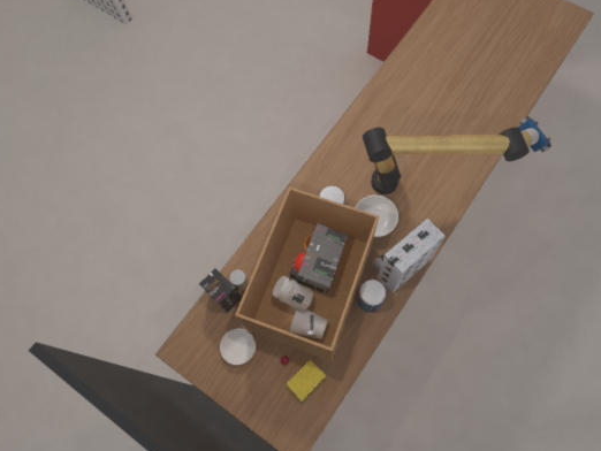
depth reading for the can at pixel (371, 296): 1.4 m
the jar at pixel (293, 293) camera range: 1.4 m
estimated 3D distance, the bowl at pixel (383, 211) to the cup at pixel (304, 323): 0.4 m
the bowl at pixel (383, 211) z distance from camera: 1.6 m
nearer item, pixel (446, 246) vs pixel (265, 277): pixel (265, 277)
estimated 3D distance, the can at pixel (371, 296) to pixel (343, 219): 0.2 m
